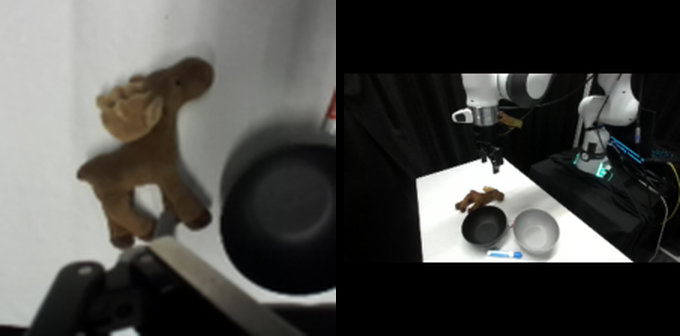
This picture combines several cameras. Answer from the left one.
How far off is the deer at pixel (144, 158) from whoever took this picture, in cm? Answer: 35.0 centimetres
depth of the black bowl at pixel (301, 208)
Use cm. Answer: 39.2 centimetres
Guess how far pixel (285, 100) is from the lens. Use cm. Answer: 36.4 centimetres
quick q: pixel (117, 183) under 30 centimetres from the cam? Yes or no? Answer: no
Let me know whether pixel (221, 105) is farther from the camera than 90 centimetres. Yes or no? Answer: no
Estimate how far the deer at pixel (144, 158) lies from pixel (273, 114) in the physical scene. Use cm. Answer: 15.4 centimetres
